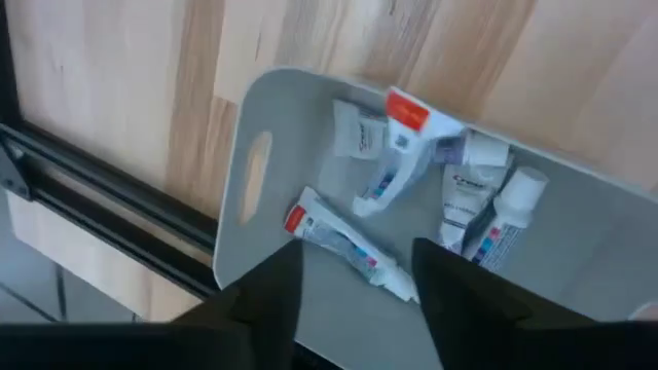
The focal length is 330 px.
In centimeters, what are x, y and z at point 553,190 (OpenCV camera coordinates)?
(12.3, 0.1, 18.3)

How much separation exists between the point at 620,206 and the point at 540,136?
0.183ft

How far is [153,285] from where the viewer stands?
12.03 inches

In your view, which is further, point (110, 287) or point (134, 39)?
point (110, 287)

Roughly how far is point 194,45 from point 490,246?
23.5 centimetres

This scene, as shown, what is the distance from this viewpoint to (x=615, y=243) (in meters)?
0.181

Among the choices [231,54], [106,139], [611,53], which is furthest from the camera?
[106,139]

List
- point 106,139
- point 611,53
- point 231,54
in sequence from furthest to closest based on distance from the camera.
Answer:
1. point 106,139
2. point 231,54
3. point 611,53

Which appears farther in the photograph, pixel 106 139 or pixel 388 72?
pixel 106 139

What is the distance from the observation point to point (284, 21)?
0.204 m

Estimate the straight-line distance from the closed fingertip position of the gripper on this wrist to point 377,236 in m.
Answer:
0.121

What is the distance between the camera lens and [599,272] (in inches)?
7.42

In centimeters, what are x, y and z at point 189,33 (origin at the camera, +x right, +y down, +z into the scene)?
(-9.9, -10.8, 23.0)

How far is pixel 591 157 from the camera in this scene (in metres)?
0.172

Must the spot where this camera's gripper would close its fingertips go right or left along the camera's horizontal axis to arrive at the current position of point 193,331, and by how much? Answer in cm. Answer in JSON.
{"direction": "left", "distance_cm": 2.5}

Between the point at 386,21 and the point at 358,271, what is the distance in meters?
0.164

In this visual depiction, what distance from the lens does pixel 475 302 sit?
68 millimetres

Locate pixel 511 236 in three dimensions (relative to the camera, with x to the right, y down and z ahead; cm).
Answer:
(10.3, 2.8, 19.0)

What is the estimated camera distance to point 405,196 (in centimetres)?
21.2

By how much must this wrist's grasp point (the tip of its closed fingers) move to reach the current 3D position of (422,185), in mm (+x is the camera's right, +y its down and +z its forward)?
(46, -21, 97)

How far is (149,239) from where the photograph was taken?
29.4cm

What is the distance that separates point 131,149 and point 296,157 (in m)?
0.160

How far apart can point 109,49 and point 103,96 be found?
0.040 m

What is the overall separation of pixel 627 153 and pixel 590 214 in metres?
0.036

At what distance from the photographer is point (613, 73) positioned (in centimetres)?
15.8

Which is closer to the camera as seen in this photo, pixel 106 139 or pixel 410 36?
pixel 410 36

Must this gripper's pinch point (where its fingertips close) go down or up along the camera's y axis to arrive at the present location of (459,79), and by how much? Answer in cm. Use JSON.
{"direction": "up", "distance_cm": 7.8}
